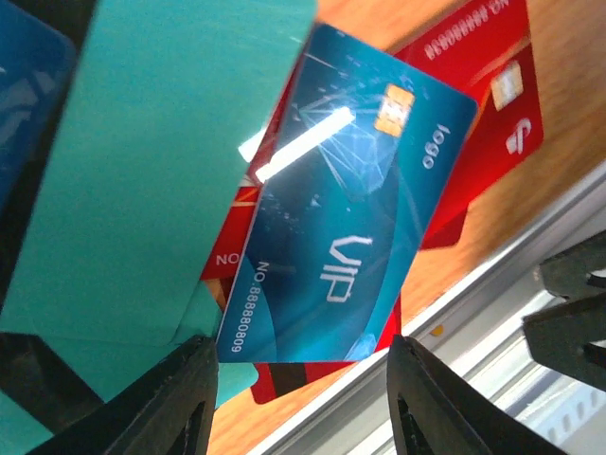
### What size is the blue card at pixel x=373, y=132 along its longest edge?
About 8.5 centimetres

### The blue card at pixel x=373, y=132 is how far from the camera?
About 9.0 centimetres

